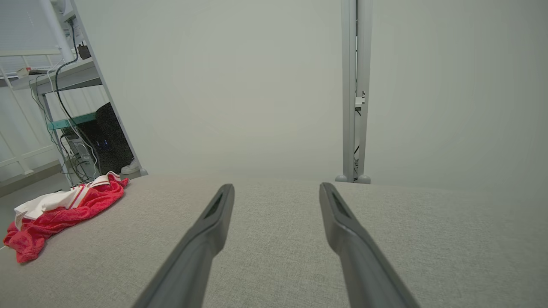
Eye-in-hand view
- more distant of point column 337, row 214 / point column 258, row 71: point column 258, row 71
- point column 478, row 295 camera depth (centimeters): 18.2
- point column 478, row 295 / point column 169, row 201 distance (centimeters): 47.6
